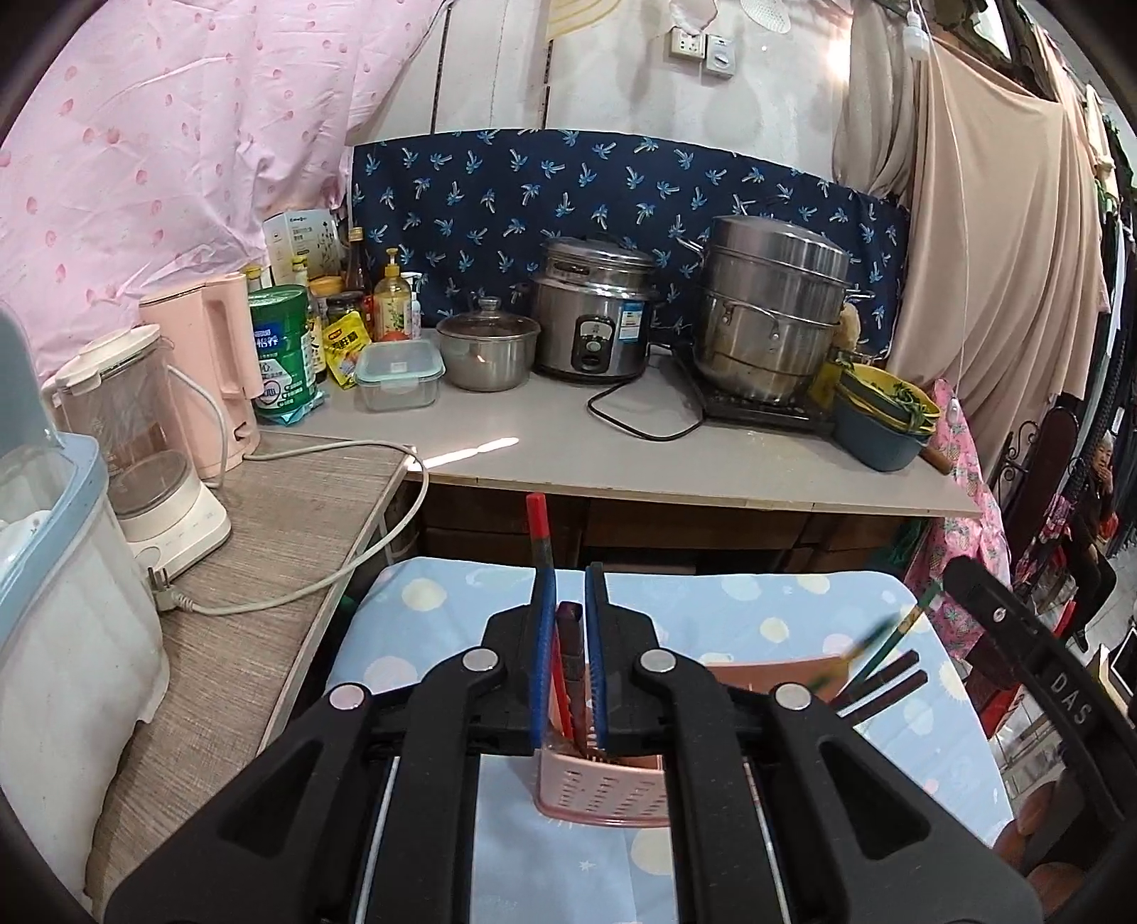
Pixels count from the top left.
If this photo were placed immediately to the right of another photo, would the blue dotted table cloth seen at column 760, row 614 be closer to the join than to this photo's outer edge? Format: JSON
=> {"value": "no"}
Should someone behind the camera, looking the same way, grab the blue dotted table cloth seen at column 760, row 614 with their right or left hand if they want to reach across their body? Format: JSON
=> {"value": "left"}
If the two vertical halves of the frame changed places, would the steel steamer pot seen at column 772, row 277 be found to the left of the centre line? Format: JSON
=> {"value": "yes"}
